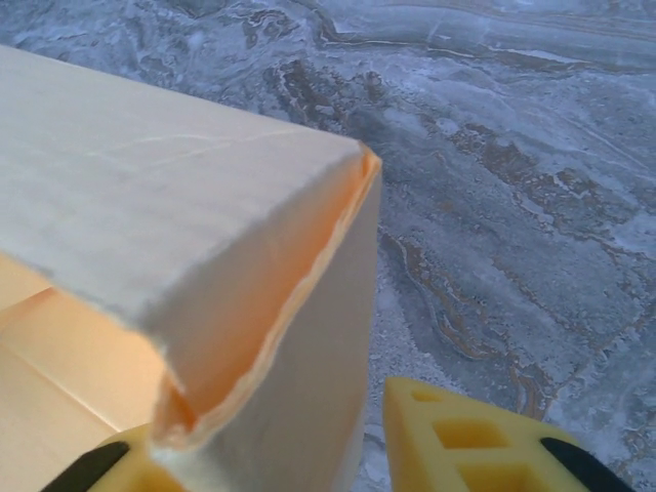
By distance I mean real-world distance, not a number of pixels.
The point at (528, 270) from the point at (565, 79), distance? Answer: 152 millimetres
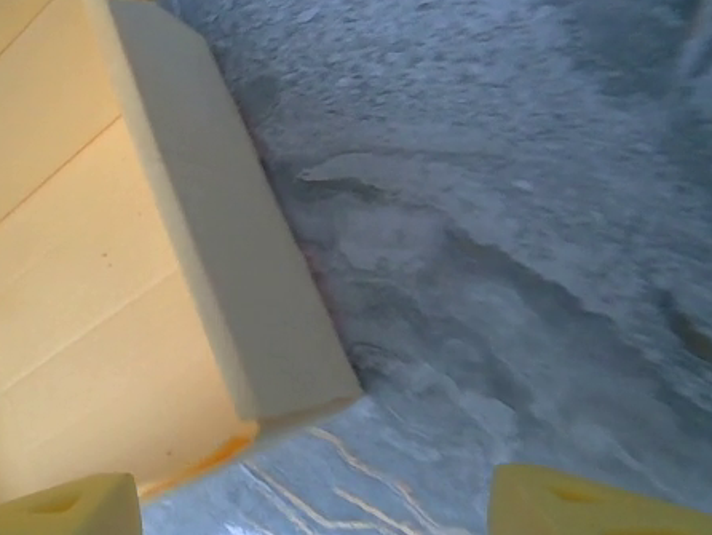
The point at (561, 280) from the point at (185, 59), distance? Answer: 95 millimetres
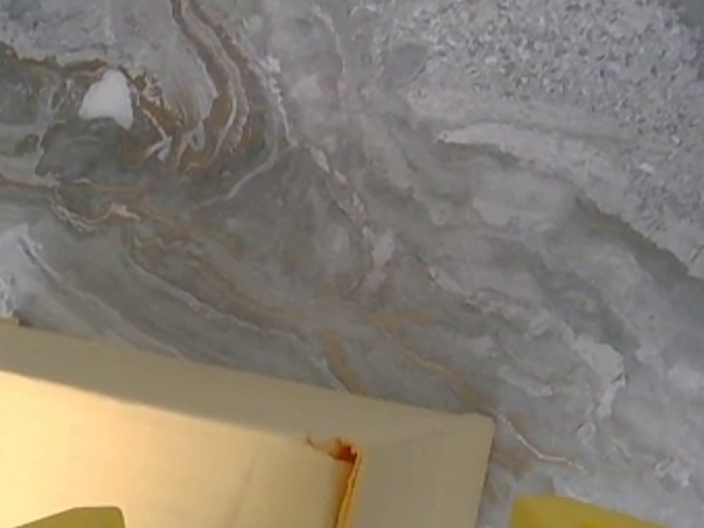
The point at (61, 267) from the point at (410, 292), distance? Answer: 113 millimetres
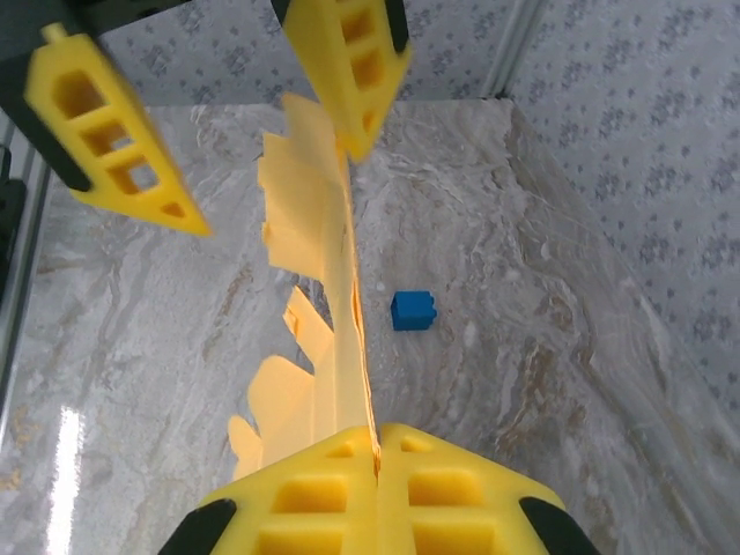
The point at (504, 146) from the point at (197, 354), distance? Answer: 555 millimetres
